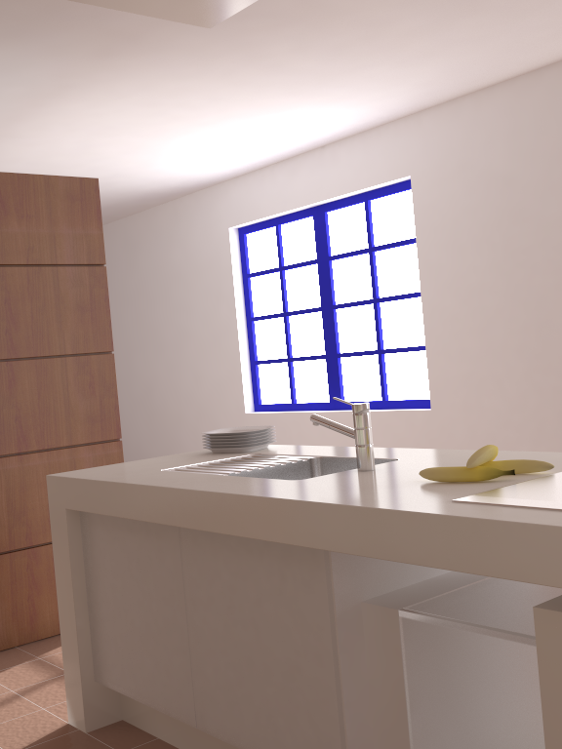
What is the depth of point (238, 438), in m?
2.989
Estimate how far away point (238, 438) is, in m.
2.989
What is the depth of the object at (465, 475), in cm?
188.3
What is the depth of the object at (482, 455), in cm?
192.9
